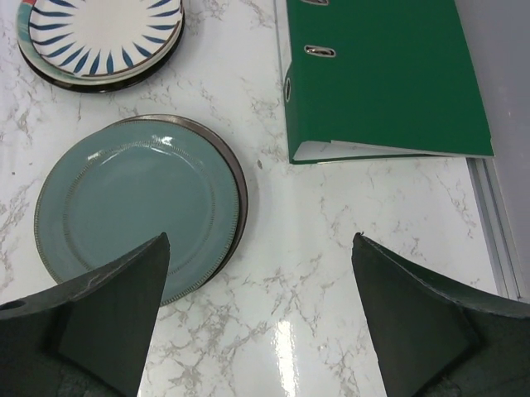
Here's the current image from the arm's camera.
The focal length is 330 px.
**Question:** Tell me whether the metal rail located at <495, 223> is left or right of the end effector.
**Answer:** right

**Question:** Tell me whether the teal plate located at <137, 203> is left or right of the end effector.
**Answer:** left

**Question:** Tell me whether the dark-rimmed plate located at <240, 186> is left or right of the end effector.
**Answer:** left

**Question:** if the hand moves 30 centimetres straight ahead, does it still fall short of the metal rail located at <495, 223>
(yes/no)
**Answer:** No.

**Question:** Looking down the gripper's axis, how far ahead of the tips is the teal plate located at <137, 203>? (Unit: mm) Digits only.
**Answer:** 162

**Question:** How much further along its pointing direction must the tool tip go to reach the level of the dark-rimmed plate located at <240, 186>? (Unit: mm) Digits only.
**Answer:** 175

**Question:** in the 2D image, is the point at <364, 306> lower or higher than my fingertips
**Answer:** Lower.

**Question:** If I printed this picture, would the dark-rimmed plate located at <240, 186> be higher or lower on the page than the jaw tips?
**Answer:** Higher.

